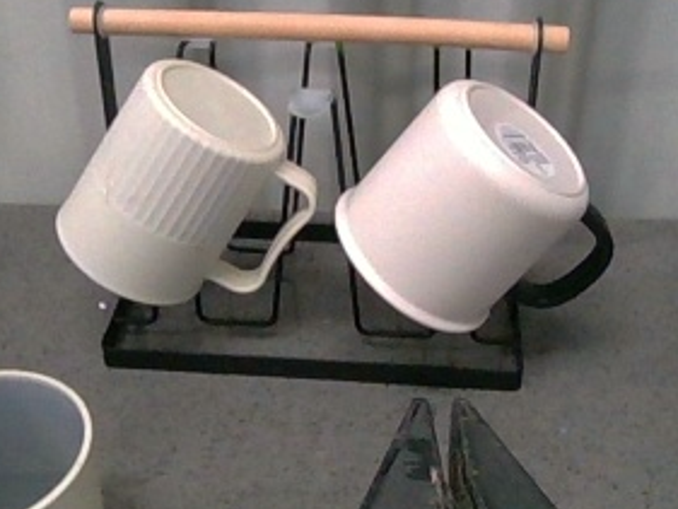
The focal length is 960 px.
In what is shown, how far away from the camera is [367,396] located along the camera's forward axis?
50.8 centimetres

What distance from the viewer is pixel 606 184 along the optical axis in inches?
26.76

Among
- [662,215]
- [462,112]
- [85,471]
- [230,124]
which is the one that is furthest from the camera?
[662,215]

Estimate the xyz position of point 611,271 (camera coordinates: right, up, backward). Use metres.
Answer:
(0.172, -0.010, -0.609)

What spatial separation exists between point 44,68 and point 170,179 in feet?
0.76

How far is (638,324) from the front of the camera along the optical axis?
56.3cm

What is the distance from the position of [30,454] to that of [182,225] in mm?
124

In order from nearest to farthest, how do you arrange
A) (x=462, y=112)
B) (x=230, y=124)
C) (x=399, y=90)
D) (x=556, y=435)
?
(x=462, y=112) → (x=230, y=124) → (x=556, y=435) → (x=399, y=90)

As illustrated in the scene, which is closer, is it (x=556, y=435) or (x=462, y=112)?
(x=462, y=112)

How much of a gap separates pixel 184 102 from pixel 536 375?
239 millimetres

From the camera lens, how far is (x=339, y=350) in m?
0.54

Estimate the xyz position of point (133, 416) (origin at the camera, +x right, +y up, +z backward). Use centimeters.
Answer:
(-10.5, -8.2, -49.5)

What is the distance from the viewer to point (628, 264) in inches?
24.31

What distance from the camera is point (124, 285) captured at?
1.524 ft

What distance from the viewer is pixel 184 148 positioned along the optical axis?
0.42 m

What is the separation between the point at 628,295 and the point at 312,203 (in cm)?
22.9

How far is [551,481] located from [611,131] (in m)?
0.29

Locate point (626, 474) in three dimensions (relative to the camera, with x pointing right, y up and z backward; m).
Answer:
(0.138, -0.105, -0.466)

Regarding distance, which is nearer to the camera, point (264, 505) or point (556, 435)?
point (264, 505)

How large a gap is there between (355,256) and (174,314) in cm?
15.1

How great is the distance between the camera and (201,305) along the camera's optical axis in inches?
22.07

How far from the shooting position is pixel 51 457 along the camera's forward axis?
379 millimetres

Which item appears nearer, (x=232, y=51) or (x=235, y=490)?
(x=235, y=490)
